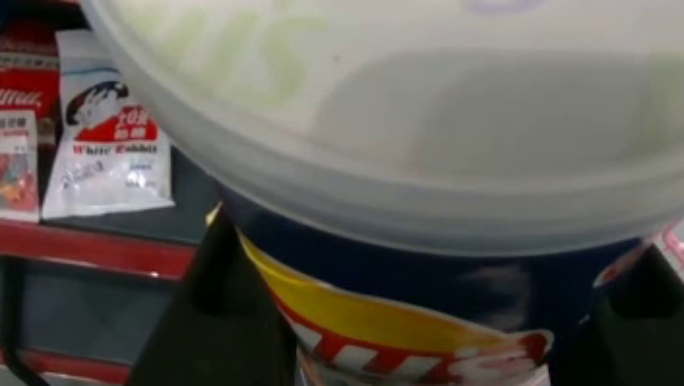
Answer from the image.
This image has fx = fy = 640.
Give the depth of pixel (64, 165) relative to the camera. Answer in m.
0.695m

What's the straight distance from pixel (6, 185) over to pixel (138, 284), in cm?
42.2cm

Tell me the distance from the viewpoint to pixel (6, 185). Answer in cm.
69.2cm

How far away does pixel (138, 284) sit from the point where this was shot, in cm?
108.1cm

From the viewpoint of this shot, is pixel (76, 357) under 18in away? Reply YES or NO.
NO

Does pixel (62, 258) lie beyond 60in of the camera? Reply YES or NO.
NO

